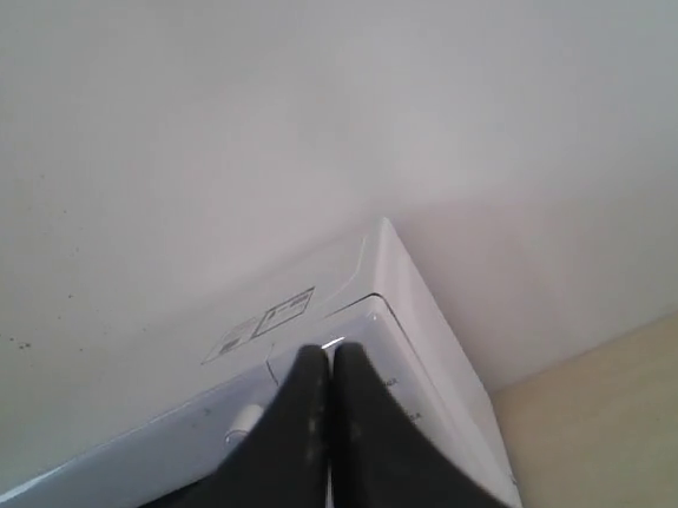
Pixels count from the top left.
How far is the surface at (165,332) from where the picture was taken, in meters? The surface at (165,332) sits about 0.694 m away.
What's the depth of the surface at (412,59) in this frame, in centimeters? Around 60.9 cm.
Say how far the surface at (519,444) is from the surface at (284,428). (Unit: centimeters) I'd say 57.0 cm.
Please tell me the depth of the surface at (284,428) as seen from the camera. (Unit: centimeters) About 8.5 cm from the camera.
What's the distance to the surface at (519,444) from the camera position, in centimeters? The depth is 59.6 cm.
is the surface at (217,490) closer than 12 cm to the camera yep
